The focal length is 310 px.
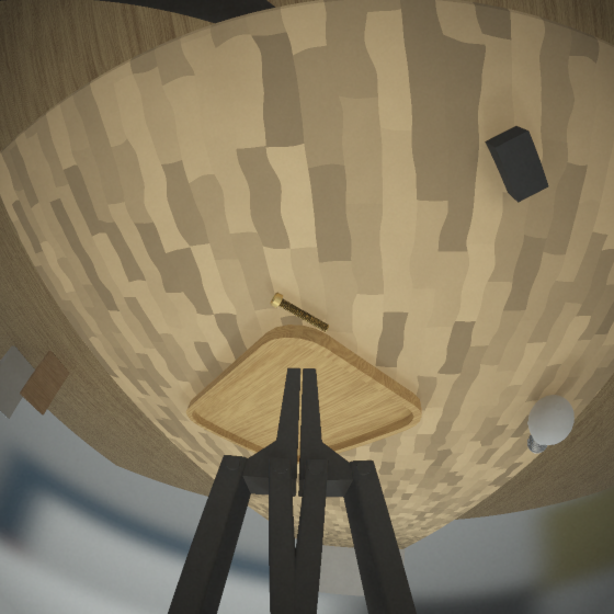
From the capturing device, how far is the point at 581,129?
9.2 cm

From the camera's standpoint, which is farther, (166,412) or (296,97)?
(166,412)

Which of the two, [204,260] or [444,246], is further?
[204,260]

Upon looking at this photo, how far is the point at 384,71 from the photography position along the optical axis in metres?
0.10

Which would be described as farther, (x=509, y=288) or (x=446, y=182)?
(x=509, y=288)

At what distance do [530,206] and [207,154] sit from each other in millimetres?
174

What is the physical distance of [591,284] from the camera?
0.15m

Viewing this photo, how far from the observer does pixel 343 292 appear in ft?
0.62

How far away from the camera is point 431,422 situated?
27.7cm

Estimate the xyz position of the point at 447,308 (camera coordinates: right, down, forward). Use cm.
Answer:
(9.0, 0.1, 18.3)

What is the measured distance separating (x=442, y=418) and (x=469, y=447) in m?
0.10

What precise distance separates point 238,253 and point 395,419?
211 millimetres

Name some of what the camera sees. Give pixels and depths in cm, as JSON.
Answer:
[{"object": "tray", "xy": [339, 394], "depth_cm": 25.8}, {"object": "bolt", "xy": [298, 311], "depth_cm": 19.7}, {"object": "block", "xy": [518, 162], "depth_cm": 10.5}, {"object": "bulb", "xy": [549, 422], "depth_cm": 19.8}]

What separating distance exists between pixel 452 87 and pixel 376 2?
0.166 feet

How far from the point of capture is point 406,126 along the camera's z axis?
4.67 inches

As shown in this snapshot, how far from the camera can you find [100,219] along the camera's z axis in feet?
0.58

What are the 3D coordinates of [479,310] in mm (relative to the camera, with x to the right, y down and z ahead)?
(113, 3, 179)

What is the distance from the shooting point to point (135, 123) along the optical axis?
13.1 centimetres
